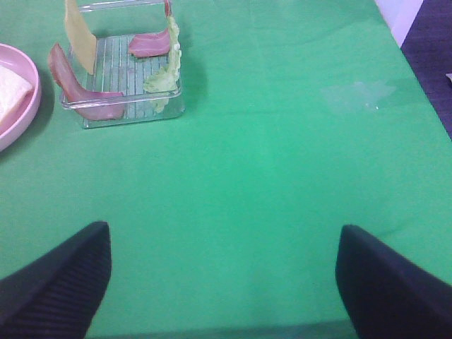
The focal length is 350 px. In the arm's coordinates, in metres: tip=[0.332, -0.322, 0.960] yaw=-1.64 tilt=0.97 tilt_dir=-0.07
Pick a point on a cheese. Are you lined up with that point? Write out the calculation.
Cheese: pixel (15, 87)
Where the gripper would land if lowered vertically: below the image
Offset right in the image ≈ -0.245 m
Offset up in the image ≈ 0.270 m
Image right, in the arm's axes = (cos(yaw), sin(yaw)) = (cos(-1.64), sin(-1.64)) = (-0.069, -0.998)
Image up, in the arm's axes = (-sin(yaw), cos(yaw)) = (0.998, -0.069)
Move = offset right × image right + offset up × image up = -0.245 × (-0.069, -0.998) + 0.270 × (0.998, -0.069) = (0.286, 0.226) m
Target = tip + move = (0.332, -0.322) + (0.286, 0.226) = (0.618, -0.096) m
Distance to move = √(0.286² + 0.226²) = 0.365 m
Lined up (within 0.02 m)? 0.365 ≥ 0.02, so no
